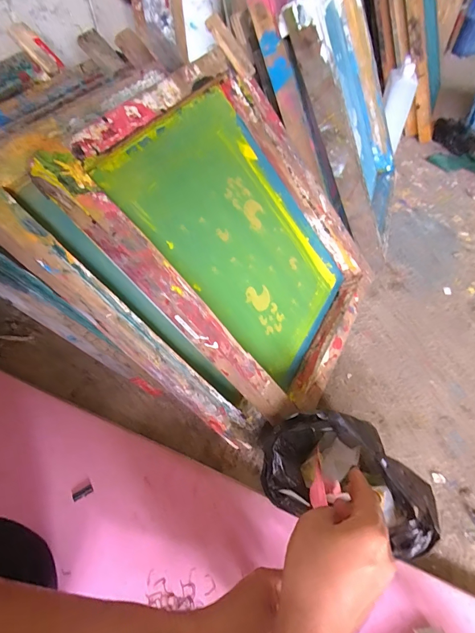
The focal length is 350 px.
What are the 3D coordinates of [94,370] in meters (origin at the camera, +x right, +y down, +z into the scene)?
(-0.245, 0.092, 0.601)

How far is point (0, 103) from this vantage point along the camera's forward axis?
1.538 feet

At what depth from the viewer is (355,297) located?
2.049 ft

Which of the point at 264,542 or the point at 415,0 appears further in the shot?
the point at 415,0

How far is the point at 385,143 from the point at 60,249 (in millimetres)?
779

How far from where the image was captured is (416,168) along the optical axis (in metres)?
0.934

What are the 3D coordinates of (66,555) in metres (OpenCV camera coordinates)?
(-0.209, 0.292, 0.429)

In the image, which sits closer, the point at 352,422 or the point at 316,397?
the point at 352,422

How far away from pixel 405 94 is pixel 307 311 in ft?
2.109

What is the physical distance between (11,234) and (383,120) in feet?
2.682

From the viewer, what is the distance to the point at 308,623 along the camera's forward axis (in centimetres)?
25.1

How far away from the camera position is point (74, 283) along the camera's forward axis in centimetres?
37.9

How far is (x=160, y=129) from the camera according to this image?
45.7 cm

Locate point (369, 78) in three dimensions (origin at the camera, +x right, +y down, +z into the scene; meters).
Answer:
(0.270, -0.488, 0.719)

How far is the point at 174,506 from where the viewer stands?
467 mm

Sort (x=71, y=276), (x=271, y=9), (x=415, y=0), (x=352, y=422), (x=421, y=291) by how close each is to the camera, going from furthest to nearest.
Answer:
1. (x=415, y=0)
2. (x=421, y=291)
3. (x=271, y=9)
4. (x=352, y=422)
5. (x=71, y=276)

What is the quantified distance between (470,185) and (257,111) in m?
0.641

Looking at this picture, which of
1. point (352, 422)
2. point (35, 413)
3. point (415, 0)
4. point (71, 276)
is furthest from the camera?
point (415, 0)

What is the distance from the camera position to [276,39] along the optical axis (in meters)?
0.490

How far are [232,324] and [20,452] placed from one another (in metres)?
0.356

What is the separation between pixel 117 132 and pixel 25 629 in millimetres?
450

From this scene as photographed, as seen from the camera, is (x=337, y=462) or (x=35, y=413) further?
(x=35, y=413)

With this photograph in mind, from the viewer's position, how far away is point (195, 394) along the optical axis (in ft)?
1.481
